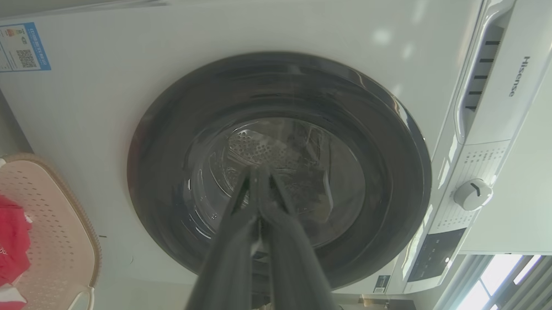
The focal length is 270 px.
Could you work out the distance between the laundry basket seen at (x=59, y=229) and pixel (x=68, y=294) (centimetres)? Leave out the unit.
11.3
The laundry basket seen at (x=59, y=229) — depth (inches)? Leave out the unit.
17.6
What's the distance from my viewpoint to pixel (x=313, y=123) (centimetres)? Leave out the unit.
39.3
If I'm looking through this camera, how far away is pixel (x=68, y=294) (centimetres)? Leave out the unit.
44.0
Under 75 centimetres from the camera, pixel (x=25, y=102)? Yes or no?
yes
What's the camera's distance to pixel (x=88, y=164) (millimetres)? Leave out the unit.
466
